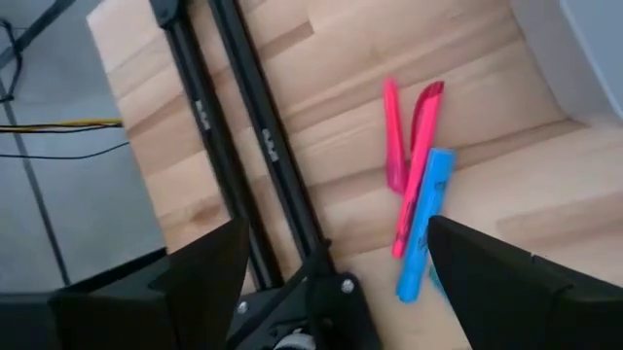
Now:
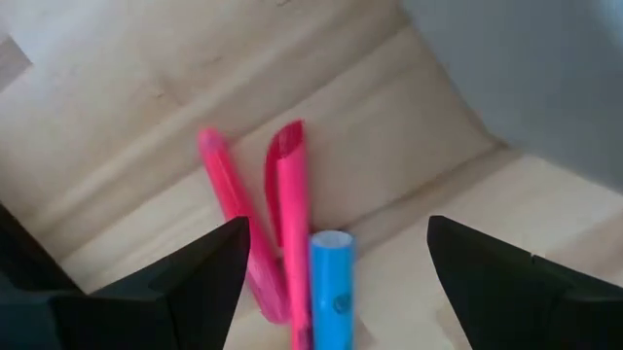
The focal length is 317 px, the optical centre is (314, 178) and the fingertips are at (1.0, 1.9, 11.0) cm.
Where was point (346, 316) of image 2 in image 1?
[441, 192]
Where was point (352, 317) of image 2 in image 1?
[444, 199]
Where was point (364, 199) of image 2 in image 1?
[469, 134]
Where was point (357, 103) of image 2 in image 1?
[479, 78]
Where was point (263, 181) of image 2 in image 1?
[413, 111]
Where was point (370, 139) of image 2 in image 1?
[482, 100]
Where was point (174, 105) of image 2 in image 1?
[375, 63]
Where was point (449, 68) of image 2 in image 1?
[542, 68]
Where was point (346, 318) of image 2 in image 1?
[441, 194]
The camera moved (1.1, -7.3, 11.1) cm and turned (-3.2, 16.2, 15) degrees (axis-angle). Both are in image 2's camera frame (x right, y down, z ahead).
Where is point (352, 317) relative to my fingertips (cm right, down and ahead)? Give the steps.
In image 1: (444, 199)
Lens distortion: small
With the camera's turn undone = (444, 199) rotated by (3.2, -16.2, -15) degrees = (347, 160)
Disparity in y = 160 - 317 = -157 px
Pixels from centre = 160 - 178 = -18 px
Depth = (focal length × move down - pixels from centre × move ahead) / disparity = (317 × (-7.3) - (-18) × 11.1) / (-157) = (-2314.1 - (-199.8)) / (-157) = -2114.3 / (-157) = 13.5 cm
Right of the camera = (x - centre x) × depth / focal length = (352 - 314) × 13.5 / 317 = 1.6 cm
Down from the camera = (y - centre y) × depth / focal length = (317 - 178) × 13.5 / 317 = 5.9 cm
From the fingertips = (right, down, depth) - fingertips = (1.6, 5.9, 13.5) - (1.0, 1.9, 11.0) = (0.6, 4.0, 2.5) cm
Between the fingers? no
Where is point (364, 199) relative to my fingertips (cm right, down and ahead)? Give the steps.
In image 1: (469, 134)
Lens distortion: small
With the camera's turn undone = (469, 134) rotated by (3.2, -16.2, -15) degrees = (354, 96)
Disparity in y = 96 - 199 = -103 px
Pixels from centre = 96 - 178 = -82 px
Depth = (focal length × move down - pixels from centre × move ahead) / disparity = (317 × (-7.3) - (-82) × 11.1) / (-103) = (-2314.1 - (-910.2)) / (-103) = -1403.9 / (-103) = 13.6 cm
Right of the camera = (x - centre x) × depth / focal length = (364 - 314) × 13.6 / 317 = 2.1 cm
Down from the camera = (y - centre y) × depth / focal length = (199 - 178) × 13.6 / 317 = 0.9 cm
From the fingertips = (right, down, depth) - fingertips = (2.1, 0.9, 13.6) - (1.0, 1.9, 11.0) = (1.1, -1.0, 2.6) cm
Between the fingers? no
